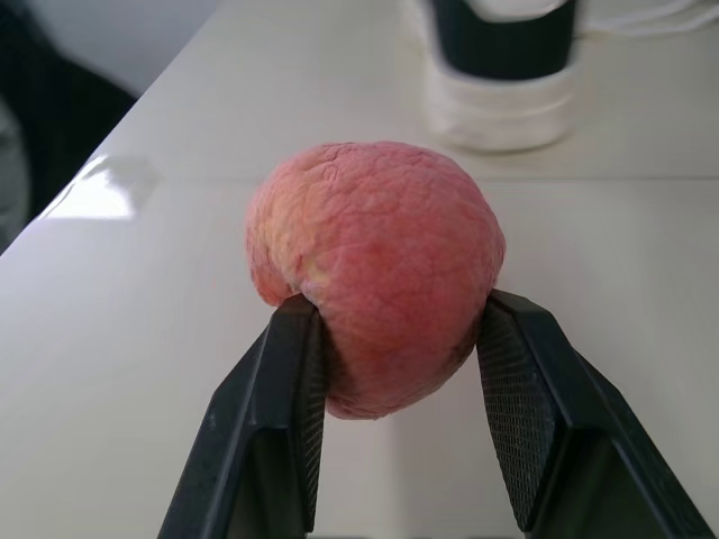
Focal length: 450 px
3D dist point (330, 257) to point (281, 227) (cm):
1.4
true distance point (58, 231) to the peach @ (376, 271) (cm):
26.5
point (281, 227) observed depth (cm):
8.7
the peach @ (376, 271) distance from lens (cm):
7.8
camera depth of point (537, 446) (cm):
6.5
